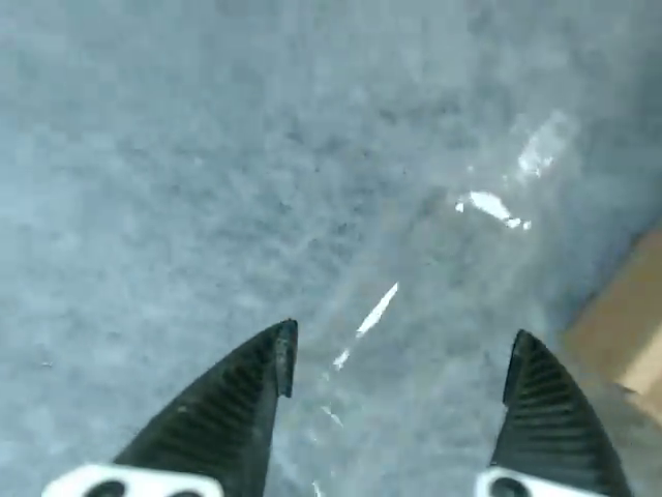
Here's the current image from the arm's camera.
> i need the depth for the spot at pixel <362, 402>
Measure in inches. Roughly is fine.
6 inches
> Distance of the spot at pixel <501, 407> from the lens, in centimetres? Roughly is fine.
14 centimetres
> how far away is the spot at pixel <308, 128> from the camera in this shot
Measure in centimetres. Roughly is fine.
15 centimetres
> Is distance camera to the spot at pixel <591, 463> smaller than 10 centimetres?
Yep
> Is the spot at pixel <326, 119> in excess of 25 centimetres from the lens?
Nope
